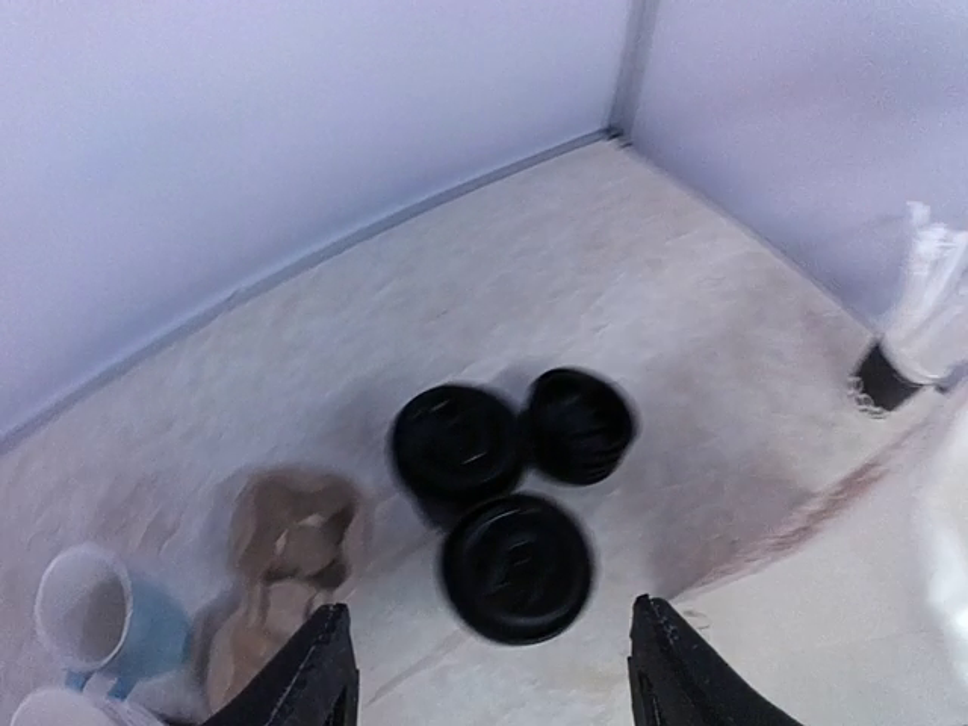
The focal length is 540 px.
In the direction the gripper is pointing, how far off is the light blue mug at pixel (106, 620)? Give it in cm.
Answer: 11.9 cm.
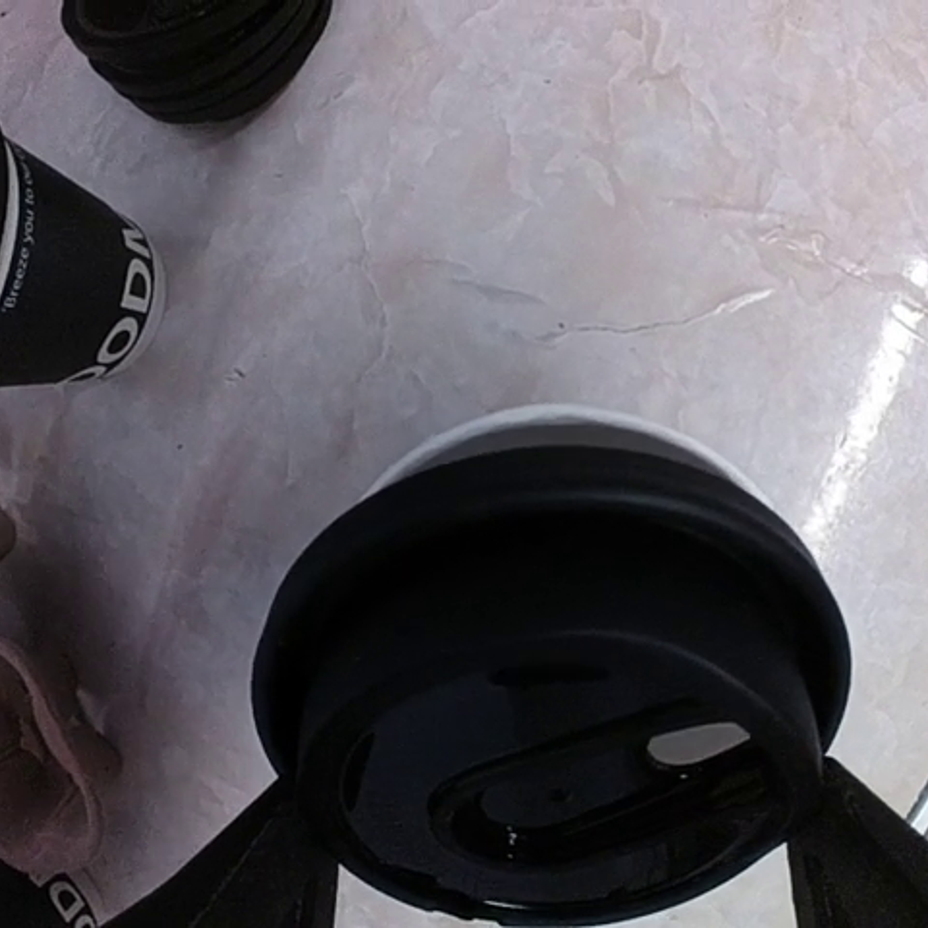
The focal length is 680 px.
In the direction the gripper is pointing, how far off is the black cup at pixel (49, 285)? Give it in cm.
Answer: 9.7 cm.
